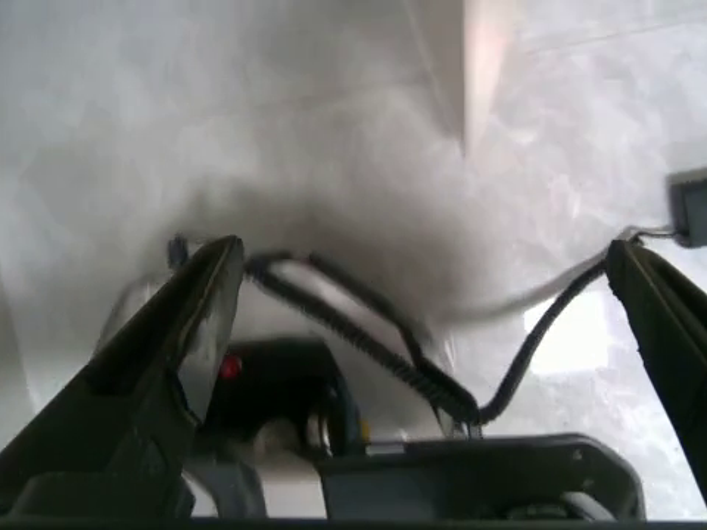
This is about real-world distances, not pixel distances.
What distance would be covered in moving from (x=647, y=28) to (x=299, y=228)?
24.18 inches

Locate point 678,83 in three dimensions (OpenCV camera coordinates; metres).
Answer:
(0.477, -0.268, 0.664)

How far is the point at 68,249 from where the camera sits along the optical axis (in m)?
0.94

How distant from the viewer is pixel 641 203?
27.95 inches

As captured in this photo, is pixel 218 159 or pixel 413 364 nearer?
pixel 413 364

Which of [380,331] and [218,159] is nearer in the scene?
[380,331]

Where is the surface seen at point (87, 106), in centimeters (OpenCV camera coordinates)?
(-47.2, -28.3, 89.4)

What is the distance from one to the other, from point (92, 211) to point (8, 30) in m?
0.35

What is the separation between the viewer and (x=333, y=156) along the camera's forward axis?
2.632 ft

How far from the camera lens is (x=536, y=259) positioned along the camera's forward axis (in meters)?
0.76

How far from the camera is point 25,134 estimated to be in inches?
36.56

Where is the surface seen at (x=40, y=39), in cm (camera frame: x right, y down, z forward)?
(-55.1, -40.1, 89.2)

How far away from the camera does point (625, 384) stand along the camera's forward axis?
0.75 meters

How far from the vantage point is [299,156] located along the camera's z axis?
0.81 m

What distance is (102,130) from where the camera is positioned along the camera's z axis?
2.933ft

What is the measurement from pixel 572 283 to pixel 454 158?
0.28 meters

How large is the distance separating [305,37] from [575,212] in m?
0.52

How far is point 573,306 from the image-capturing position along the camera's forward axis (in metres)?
0.75

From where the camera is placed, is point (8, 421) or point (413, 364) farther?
point (8, 421)

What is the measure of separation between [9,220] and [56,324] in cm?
21.6

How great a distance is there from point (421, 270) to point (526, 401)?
0.28 metres
